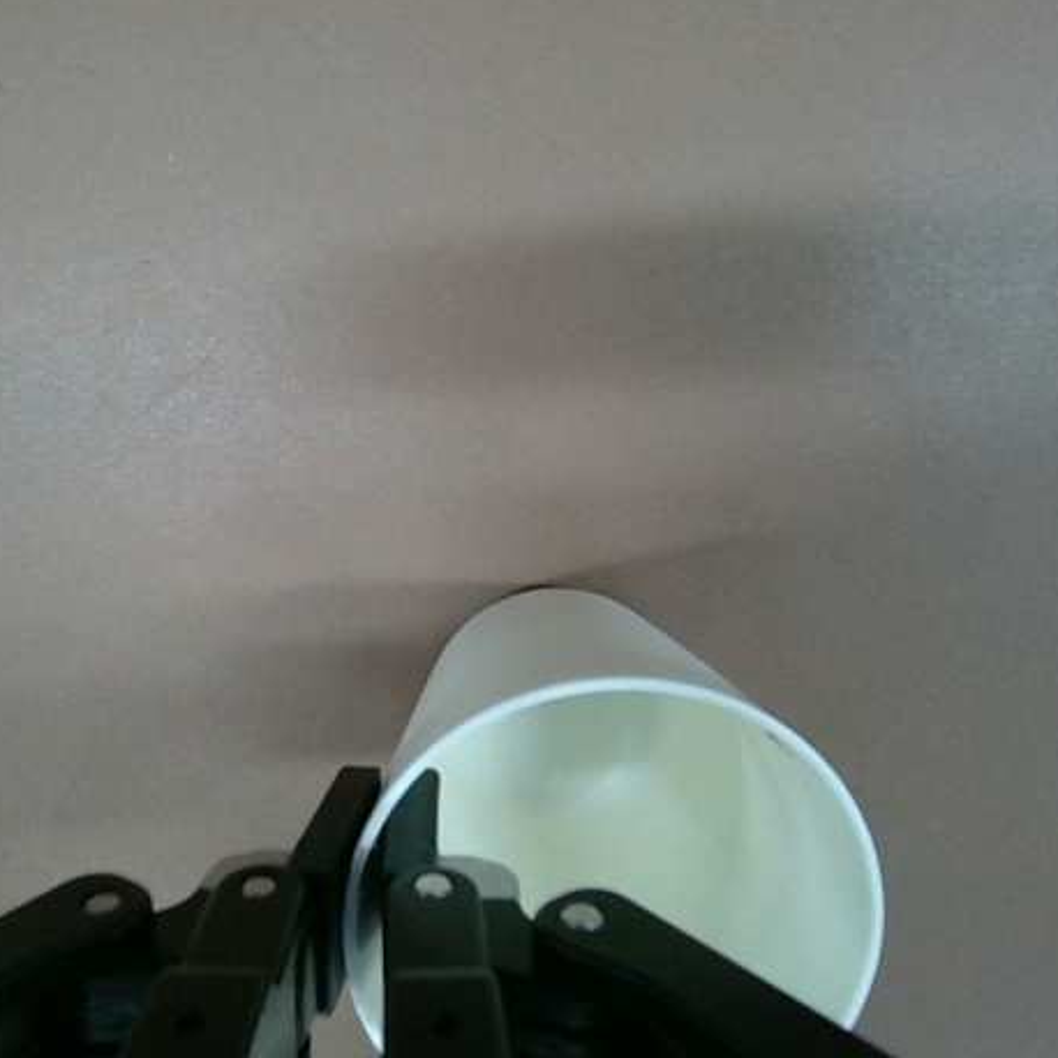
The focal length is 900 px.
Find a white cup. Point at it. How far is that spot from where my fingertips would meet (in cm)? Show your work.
Where the fingertips would meet: pixel (378, 852), depth ~ 16.4 cm
White cup: pixel (599, 758), depth ~ 21.6 cm
Ahead = object depth - fingertip depth = 21.6 - 16.4 = 5.2 cm
Right of the fingertips ~ 5.0 cm
Down from the fingertips ~ -0.3 cm
Straight-line distance = sqrt(ahead**2 + right**2 + down**2) = sqrt(5.2**2 + 5.0**2 + (-0.3)**2) = 7.2 cm
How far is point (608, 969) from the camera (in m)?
0.10
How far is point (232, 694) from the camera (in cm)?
20.8
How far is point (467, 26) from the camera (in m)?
0.18
